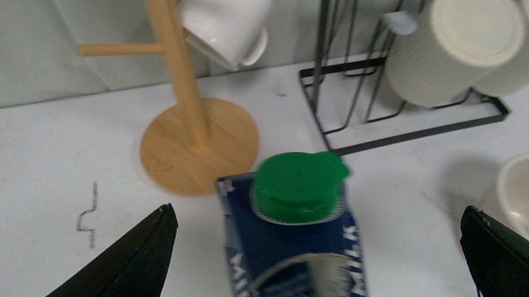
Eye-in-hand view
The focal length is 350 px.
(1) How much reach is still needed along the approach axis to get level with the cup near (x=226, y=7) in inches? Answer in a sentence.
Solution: Counting only the direction the gripper points, the cup near (x=226, y=7) is ahead of the jaw tips by 8.2 inches.
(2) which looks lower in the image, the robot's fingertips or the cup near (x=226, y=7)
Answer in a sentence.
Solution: The robot's fingertips are lower in the image.
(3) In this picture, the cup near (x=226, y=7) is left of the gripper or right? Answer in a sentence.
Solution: For alignment with the cup near (x=226, y=7), the direction of travel is left.
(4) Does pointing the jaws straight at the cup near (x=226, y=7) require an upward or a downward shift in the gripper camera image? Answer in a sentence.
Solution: Going by the hand-eye camera, the hand must shift toward the cup near (x=226, y=7) up.
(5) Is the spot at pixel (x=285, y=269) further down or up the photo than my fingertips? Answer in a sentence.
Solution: The spot at pixel (x=285, y=269) is further down in the photo.
